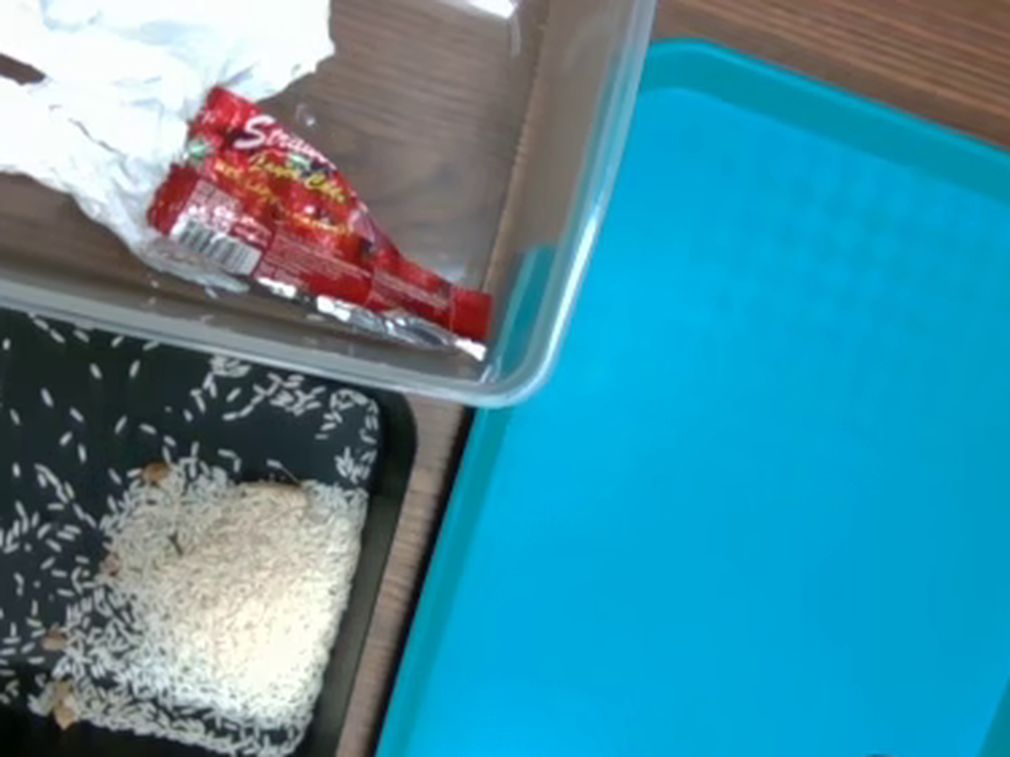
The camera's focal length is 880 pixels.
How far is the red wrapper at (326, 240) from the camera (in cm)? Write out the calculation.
Real span: about 12.7 cm
Endpoints: (185, 156), (485, 336)
Apparent span = sqrt((485 - 185)^2 + (336 - 156)^2) = 350 px
Depth = focal length * real span / apparent span = 880 * 12.7 / 350 = 31.9 cm
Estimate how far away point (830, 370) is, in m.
0.38
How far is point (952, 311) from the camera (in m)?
0.38
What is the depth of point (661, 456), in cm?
38.0
